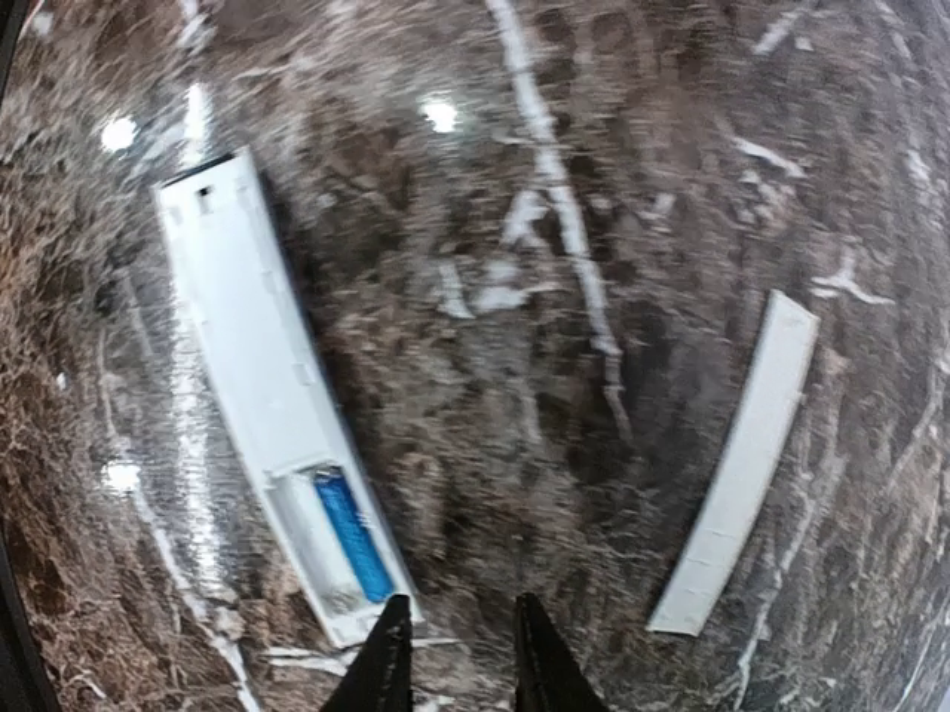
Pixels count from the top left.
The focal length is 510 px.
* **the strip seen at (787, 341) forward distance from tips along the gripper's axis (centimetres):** 10.8
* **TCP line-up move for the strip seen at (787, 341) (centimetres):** right: 13.7, up: 1.4
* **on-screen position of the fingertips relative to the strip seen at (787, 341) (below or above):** below
